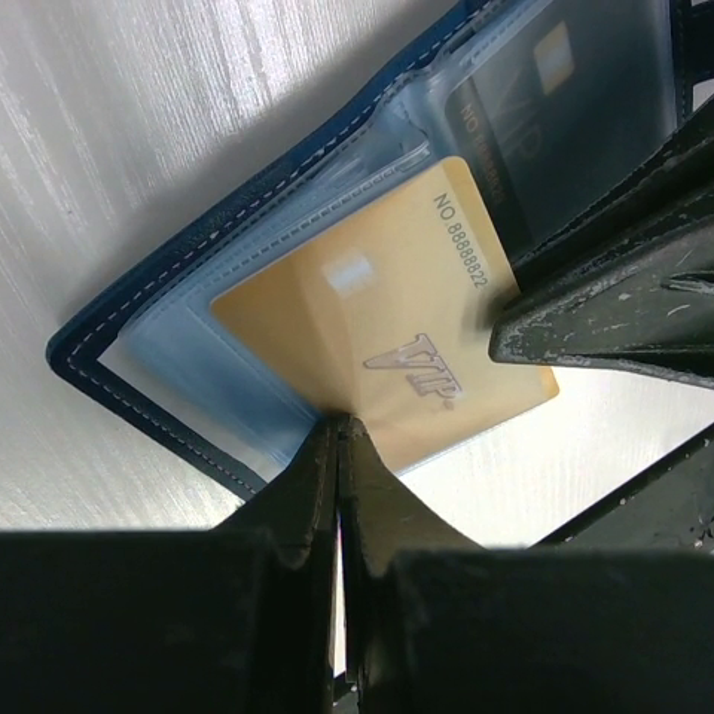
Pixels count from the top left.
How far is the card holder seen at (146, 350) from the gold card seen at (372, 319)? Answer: 0.045 m
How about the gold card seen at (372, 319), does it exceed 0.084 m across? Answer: no
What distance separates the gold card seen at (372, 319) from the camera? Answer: 0.121 m
